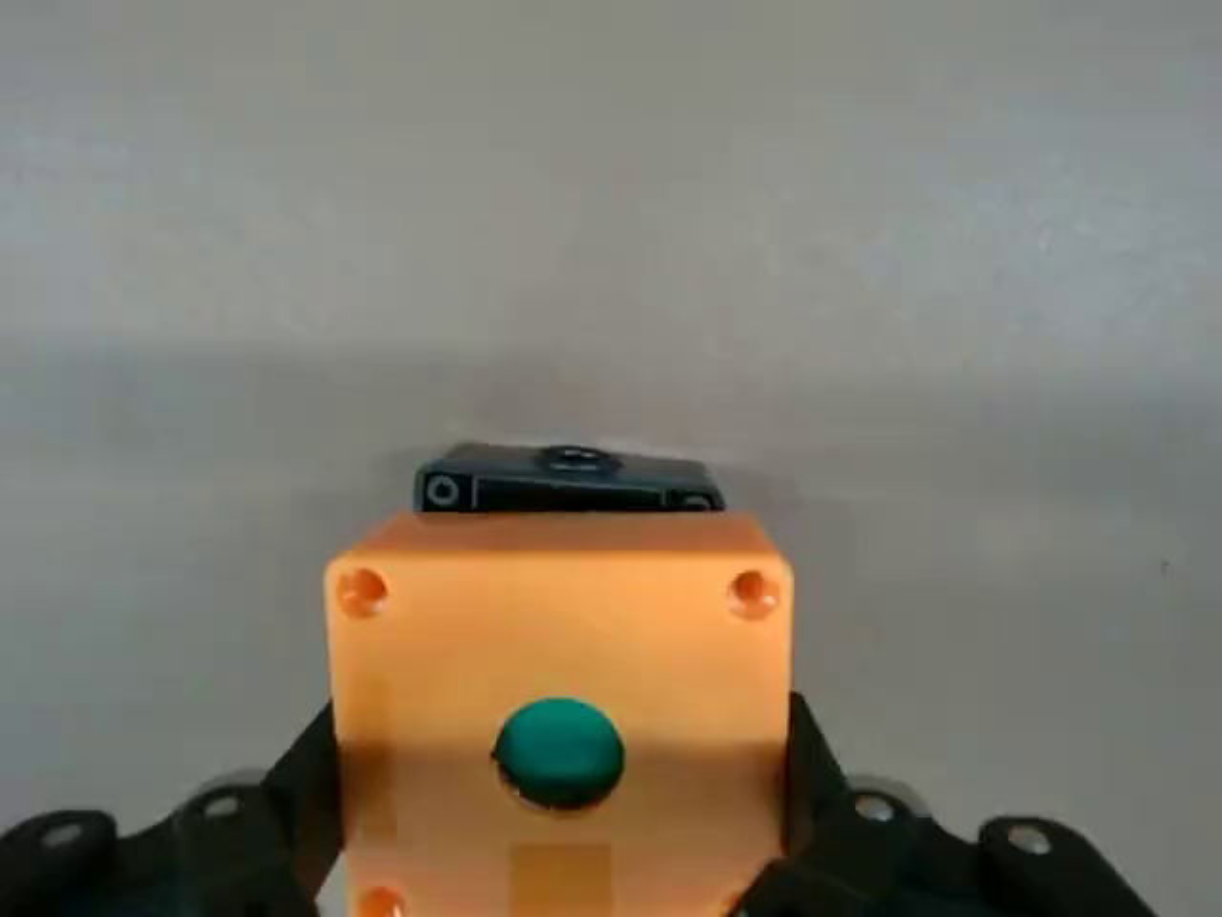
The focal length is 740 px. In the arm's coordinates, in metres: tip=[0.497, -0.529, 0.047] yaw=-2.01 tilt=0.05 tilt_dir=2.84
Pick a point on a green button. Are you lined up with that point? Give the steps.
Green button: at (560, 747)
Going straight down, the gripper lands at: (575, 709)
Gap right in the image ≈ -0.001 m
Gap up in the image ≈ 0.009 m (measured parallel to the ground, though from here the point appears below the landing spot)
Image right, in the arm's axes = (cos(yaw), sin(yaw)) = (cos(-2.01), sin(-2.01)) = (-0.425, -0.905)
Image up, in the arm's axes = (-sin(yaw), cos(yaw)) = (0.905, -0.425)
Move = gap right × image right + gap up × image up = -0.001 × (-0.425, -0.905) + 0.009 × (0.905, -0.425) = (0.009, -0.003) m
New position = tip + move = (0.497, -0.529) + (0.009, -0.003) = (0.506, -0.532) m
Distance to move = √(0.009² + (-0.003)²) = 0.009 m
Lined up (within 0.02 m)? 0.009 < 0.02, so yes
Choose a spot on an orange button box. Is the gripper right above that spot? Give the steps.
Orange button box: at (560, 650)
Going straight down, the gripper lands at: (575, 709)
Gap right in the image ≈ 0.000 m
Gap up in the image ≈ 0.026 m
Image right, in the arm's axes = (cos(yaw), sin(yaw)) = (cos(-2.01), sin(-2.01)) = (-0.425, -0.905)
Image up, in the arm's axes = (-sin(yaw), cos(yaw)) = (0.905, -0.425)
Move = gap right × image right + gap up × image up = 0.000 × (-0.425, -0.905) + 0.026 × (0.905, -0.425) = (0.024, -0.011) m
New position = tip + move = (0.497, -0.529) + (0.024, -0.011) = (0.521, -0.540) m
Distance to move = √(0.024² + (-0.011)²) = 0.026 m
Lined up (within 0.02 m)? 0.026 ≥ 0.02, so no
